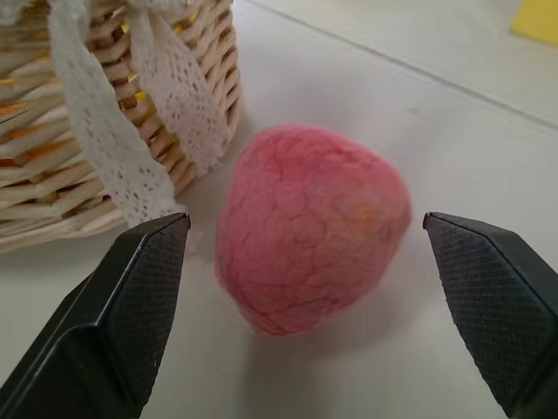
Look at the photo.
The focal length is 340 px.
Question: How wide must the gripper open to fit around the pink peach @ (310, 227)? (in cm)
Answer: 5

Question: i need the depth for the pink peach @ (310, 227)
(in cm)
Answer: 8

